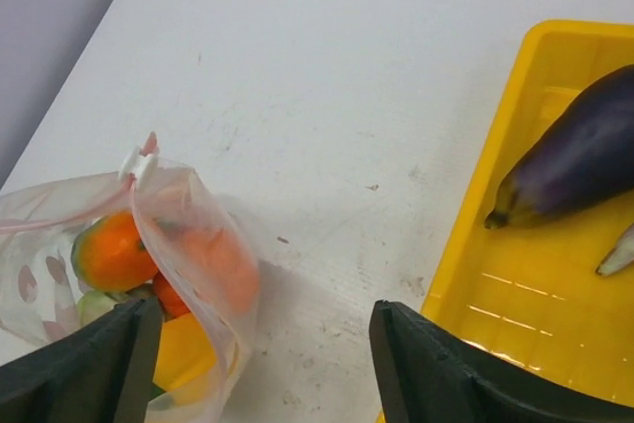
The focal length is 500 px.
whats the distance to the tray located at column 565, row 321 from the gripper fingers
28.8 cm

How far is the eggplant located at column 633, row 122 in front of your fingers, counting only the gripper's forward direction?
17.5 cm

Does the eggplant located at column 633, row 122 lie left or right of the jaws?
right

